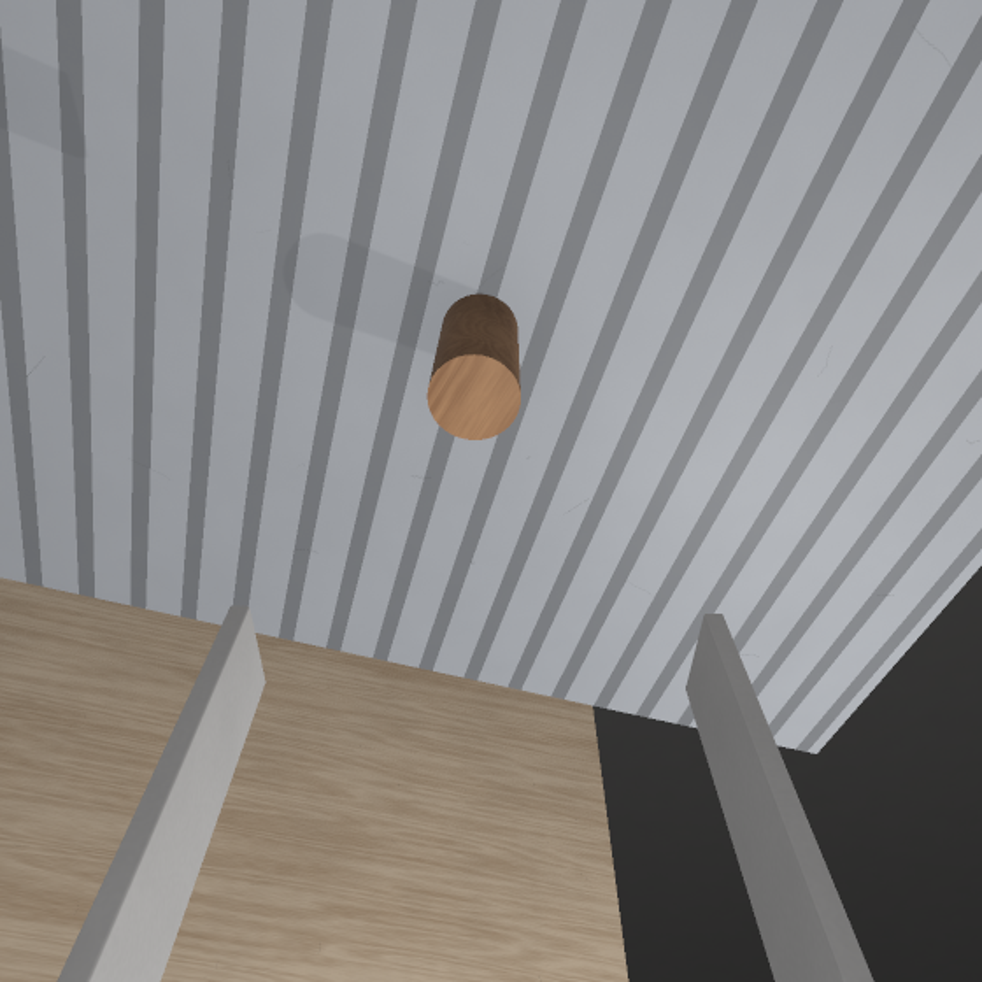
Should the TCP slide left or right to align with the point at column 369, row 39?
left
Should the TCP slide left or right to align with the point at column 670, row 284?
right
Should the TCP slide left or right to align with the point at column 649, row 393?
right
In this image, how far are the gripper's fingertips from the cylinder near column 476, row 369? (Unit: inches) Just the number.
4.5
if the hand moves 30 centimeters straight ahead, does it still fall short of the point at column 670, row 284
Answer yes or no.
No.
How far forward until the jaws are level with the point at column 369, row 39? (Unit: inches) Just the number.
6.9
